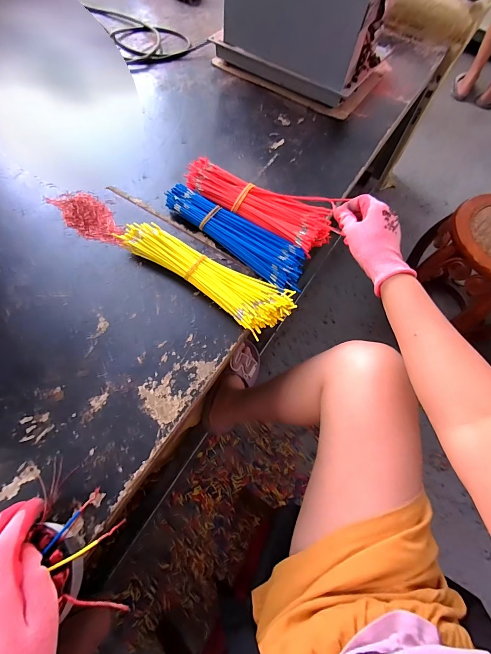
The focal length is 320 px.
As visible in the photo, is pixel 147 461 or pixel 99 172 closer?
pixel 147 461

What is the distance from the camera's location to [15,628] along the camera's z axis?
22.9 centimetres

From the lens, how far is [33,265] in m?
0.463

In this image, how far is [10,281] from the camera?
0.448 m

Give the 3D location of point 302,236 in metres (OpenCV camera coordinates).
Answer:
(0.088, -0.139, 0.483)

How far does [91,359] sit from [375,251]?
381mm

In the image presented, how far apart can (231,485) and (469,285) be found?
2.607ft

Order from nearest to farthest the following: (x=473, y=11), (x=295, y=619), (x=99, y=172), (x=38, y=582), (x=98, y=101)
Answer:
(x=38, y=582) → (x=295, y=619) → (x=99, y=172) → (x=98, y=101) → (x=473, y=11)

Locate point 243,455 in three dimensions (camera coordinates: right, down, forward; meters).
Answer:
(-0.004, 0.354, 0.883)

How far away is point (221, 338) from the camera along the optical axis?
1.400 ft

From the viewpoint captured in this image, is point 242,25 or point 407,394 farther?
point 242,25

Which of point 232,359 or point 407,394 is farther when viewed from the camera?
point 232,359

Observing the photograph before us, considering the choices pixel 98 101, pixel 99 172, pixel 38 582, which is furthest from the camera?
pixel 98 101

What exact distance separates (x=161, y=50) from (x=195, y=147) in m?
0.350

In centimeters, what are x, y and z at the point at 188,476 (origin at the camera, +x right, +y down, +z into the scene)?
(-15.1, 39.5, 84.7)

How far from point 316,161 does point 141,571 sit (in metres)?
0.975

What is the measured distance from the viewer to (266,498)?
84.4cm

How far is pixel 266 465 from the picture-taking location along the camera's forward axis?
0.869 m

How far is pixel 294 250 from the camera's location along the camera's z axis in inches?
18.86

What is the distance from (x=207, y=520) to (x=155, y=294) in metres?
0.647

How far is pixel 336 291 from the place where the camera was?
110.7 centimetres

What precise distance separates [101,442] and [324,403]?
11.46 inches

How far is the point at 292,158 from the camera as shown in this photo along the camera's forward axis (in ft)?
1.954
